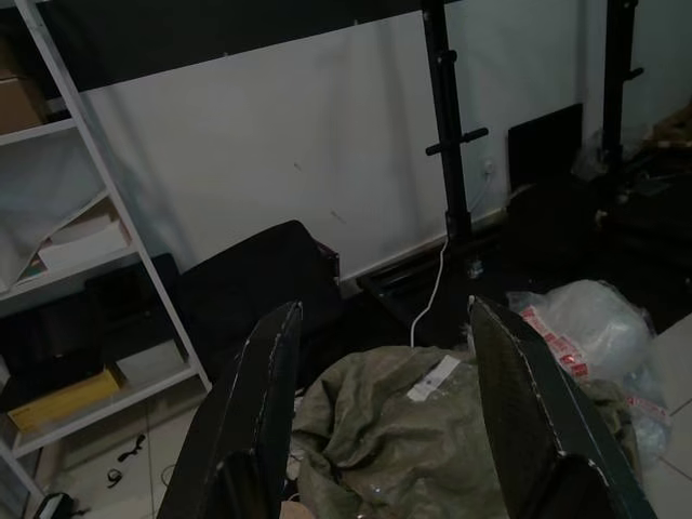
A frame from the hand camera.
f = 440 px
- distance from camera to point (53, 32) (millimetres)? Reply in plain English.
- The camera sees point (53, 32) at a depth of 1153 mm.
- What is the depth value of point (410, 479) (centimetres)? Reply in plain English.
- The distance from the camera to point (410, 479) is 64.0 cm.
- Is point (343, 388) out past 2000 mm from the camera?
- no
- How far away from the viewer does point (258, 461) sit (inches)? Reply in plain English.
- The distance between the lens and point (258, 461) is 2.7 in.
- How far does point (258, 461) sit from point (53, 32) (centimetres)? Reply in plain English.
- The distance separating point (53, 32) and point (258, 461) is roughly 146.2 cm.
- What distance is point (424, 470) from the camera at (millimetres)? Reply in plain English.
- Point (424, 470) lies at roughly 639 mm from the camera.
